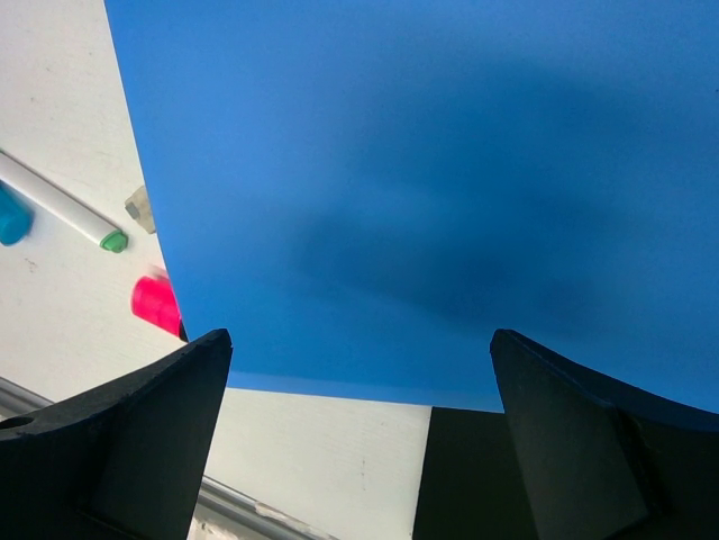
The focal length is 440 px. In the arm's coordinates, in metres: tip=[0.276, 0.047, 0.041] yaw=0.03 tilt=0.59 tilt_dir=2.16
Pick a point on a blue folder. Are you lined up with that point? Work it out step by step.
Blue folder: pixel (388, 180)
Going straight down, the gripper lands at: (391, 297)
Gap right in the image: about -0.002 m
Gap up in the image: about 0.048 m
Image right, in the arm's axes = (cos(yaw), sin(yaw)) = (cos(0.03), sin(0.03)) = (1.000, 0.030)
Image up, in the arm's axes = (-sin(yaw), cos(yaw)) = (-0.030, 1.000)
Move = gap right * image right + gap up * image up = -0.002 * (1.000, 0.030) + 0.048 * (-0.030, 1.000) = (-0.003, 0.048) m
Goal = tip + move = (0.276, 0.047) + (-0.003, 0.048) = (0.273, 0.095) m
Distance to move = sqrt((-0.003)^2 + 0.048^2) = 0.048 m
Lined up (within 0.02 m)? 0.048 >= 0.02, so no
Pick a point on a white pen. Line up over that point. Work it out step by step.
White pen: pixel (16, 174)
Going straight down, the gripper lands at: (391, 297)
Gap right in the image: about -0.222 m
Gap up in the image: about 0.042 m
Image right, in the arm's axes = (cos(yaw), sin(yaw)) = (cos(0.03), sin(0.03)) = (1.000, 0.030)
Image up, in the arm's axes = (-sin(yaw), cos(yaw)) = (-0.030, 1.000)
Move = gap right * image right + gap up * image up = -0.222 * (1.000, 0.030) + 0.042 * (-0.030, 1.000) = (-0.223, 0.035) m
Goal = tip + move = (0.276, 0.047) + (-0.223, 0.035) = (0.053, 0.082) m
Distance to move = sqrt((-0.223)^2 + 0.035^2) = 0.226 m
Already lined up (within 0.02 m)? 0.226 >= 0.02, so no
